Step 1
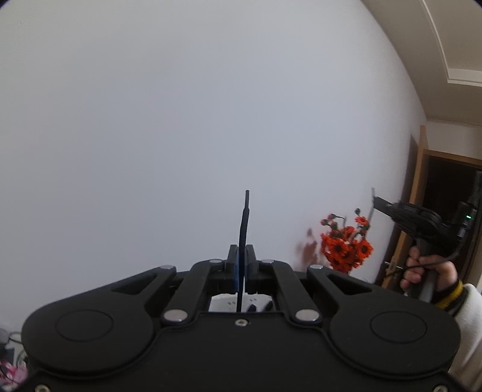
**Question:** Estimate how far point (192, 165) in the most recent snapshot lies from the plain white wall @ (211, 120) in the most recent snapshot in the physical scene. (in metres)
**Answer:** 0.111 meters

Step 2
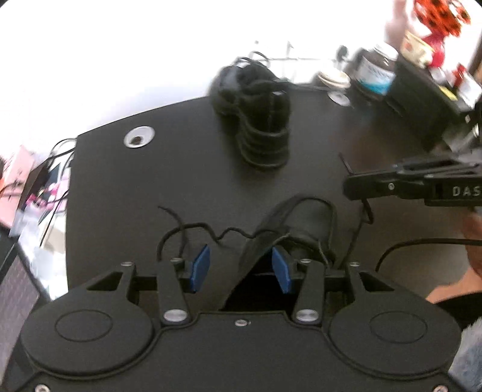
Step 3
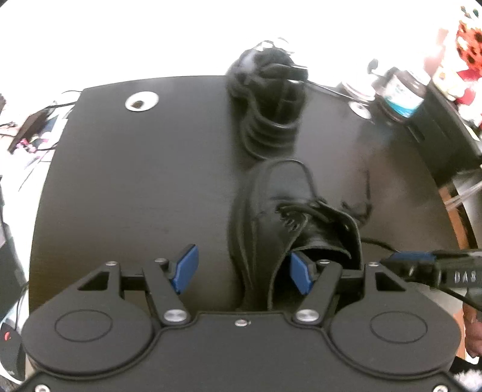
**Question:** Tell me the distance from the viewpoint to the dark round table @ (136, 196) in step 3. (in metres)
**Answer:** 0.270 meters

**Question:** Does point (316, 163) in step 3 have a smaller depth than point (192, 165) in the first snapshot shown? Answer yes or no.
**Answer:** yes

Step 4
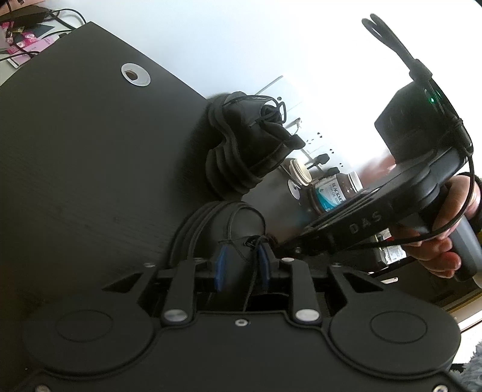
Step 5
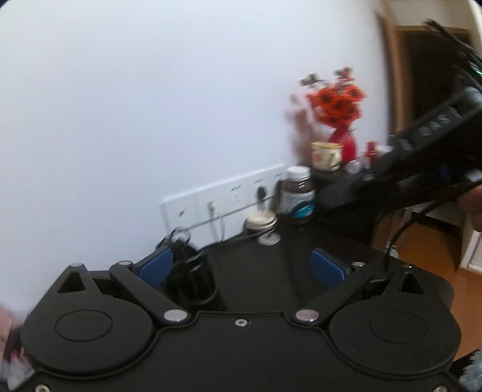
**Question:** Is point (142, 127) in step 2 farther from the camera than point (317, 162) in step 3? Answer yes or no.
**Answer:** yes

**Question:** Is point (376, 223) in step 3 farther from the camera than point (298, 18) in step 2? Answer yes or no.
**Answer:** no

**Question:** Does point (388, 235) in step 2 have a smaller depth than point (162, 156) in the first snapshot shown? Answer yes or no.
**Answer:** yes

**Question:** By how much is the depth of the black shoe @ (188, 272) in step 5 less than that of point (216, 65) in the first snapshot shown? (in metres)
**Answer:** 0.139 meters

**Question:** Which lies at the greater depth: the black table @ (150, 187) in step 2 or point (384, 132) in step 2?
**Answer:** point (384, 132) in step 2

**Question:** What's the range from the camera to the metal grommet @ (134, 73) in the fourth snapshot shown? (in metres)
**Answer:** 0.307 meters

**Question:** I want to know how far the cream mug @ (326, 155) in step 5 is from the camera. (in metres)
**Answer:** 0.627 meters

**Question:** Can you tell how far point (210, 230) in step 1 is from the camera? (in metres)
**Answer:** 0.552 meters

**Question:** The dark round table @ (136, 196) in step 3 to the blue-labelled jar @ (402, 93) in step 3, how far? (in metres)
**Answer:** 0.605 meters

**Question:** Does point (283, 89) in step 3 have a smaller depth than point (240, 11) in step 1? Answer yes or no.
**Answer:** yes

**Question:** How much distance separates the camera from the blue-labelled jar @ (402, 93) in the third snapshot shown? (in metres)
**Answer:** 0.405 meters

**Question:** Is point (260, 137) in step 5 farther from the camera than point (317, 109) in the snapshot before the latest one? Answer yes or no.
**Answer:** yes

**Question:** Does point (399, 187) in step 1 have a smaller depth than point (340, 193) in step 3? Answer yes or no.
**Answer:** no

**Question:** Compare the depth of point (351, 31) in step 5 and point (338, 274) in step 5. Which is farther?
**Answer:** point (351, 31) in step 5

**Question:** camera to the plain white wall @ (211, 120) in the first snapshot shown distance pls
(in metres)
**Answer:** 0.495 meters

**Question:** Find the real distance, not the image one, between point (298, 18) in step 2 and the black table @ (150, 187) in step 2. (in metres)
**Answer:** 0.476 meters

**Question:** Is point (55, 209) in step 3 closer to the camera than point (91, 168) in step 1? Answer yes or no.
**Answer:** yes

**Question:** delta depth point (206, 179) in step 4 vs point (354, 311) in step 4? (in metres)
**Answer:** 0.282 meters

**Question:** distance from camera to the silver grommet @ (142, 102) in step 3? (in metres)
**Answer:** 0.355 meters

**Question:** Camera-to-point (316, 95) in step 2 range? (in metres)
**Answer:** 0.497 meters

